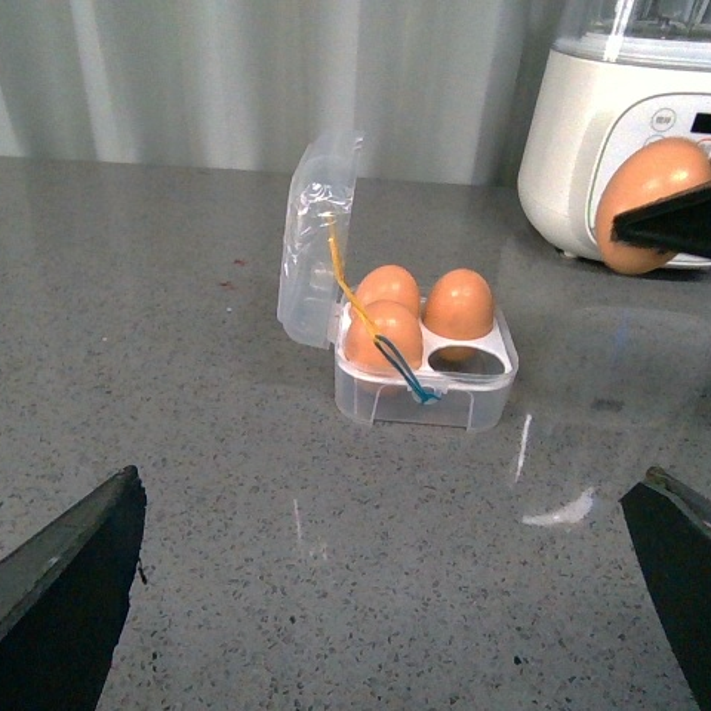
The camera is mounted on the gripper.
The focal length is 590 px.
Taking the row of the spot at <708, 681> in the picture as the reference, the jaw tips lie above it.
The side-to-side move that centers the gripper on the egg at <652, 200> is 4.3 inches right.
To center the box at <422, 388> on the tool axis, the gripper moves 1.5 inches right and 3.6 inches down.
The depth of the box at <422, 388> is 11.9 inches.
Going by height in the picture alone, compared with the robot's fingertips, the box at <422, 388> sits higher.
